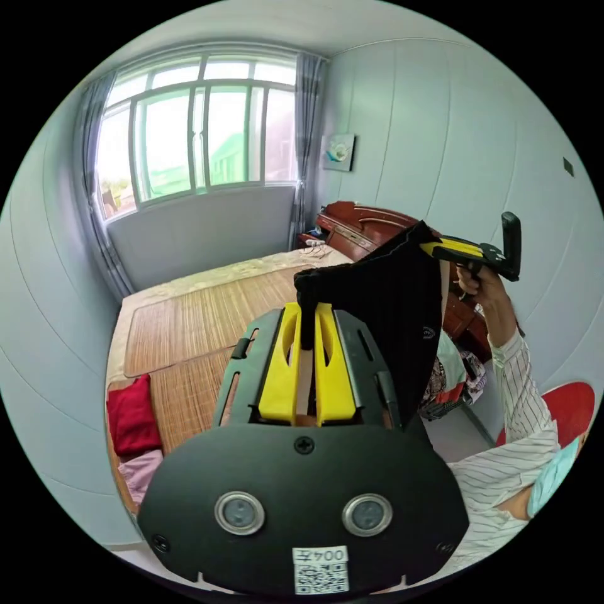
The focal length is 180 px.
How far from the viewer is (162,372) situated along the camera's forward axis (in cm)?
80.5

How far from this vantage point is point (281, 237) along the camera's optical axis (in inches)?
102.77

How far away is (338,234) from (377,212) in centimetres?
54.1

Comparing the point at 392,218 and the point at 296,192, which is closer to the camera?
the point at 392,218

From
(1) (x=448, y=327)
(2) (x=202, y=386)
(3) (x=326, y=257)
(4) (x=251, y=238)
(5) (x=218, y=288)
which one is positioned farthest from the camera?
(4) (x=251, y=238)

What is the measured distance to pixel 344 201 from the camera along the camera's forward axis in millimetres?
1918

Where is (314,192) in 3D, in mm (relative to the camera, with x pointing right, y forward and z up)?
(146, 2333, 1713)

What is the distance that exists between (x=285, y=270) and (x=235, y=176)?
1.478 metres

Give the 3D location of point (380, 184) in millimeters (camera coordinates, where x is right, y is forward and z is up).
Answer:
(784, 1477, 1268)

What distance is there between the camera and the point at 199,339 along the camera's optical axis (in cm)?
102.5

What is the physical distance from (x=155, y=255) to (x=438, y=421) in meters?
3.713

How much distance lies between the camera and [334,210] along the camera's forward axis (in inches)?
81.92

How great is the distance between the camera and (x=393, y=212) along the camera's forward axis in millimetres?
1438

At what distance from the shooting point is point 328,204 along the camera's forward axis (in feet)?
7.298

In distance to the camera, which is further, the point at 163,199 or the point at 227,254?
the point at 227,254

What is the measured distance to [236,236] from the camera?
7.248 feet

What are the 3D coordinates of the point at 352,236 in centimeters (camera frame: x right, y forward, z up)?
(52.1, 181.4, 77.9)

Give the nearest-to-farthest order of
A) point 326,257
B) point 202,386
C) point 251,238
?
point 202,386, point 326,257, point 251,238

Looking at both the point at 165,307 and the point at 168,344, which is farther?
the point at 165,307

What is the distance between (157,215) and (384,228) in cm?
254.1

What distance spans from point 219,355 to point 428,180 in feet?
6.841

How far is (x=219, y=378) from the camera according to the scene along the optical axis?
861mm

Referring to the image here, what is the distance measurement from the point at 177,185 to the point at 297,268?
1.800 metres
